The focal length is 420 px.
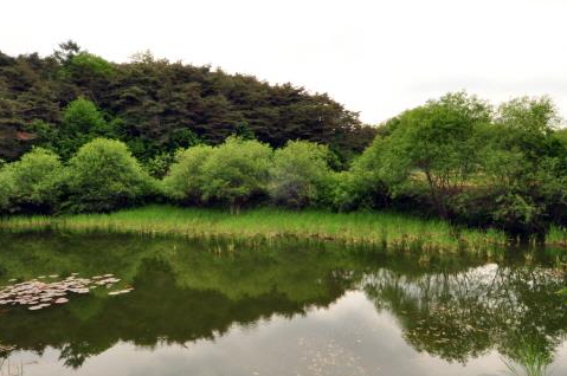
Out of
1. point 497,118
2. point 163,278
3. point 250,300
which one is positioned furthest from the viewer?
point 497,118

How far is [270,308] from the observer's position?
11.0m

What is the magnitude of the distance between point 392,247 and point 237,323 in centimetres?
1059

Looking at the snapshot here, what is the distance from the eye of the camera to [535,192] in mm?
19482

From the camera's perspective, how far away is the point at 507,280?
42.3ft

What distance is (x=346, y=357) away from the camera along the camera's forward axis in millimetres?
7830

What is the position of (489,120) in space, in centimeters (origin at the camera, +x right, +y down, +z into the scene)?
(1041, -343, 2153)

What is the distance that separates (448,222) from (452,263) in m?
5.86

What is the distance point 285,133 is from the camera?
43.6 m

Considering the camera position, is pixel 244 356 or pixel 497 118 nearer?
pixel 244 356

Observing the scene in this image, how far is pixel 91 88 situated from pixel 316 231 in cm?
3787

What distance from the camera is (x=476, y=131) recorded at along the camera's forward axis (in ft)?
68.6

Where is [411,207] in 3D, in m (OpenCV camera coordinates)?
(7.32, 1.13, 24.17)

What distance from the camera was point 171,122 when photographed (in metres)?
43.6

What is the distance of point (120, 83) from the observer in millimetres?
46858

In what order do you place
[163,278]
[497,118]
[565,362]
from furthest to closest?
[497,118], [163,278], [565,362]

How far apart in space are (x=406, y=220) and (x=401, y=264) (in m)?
7.12

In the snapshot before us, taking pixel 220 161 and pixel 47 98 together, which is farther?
pixel 47 98

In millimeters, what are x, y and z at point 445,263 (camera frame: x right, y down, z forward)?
(5942, 2763, 15424)

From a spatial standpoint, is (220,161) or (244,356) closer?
(244,356)

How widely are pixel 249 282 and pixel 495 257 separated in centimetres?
969

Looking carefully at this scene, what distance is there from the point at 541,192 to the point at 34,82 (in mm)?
49153

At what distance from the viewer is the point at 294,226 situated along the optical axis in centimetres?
2255
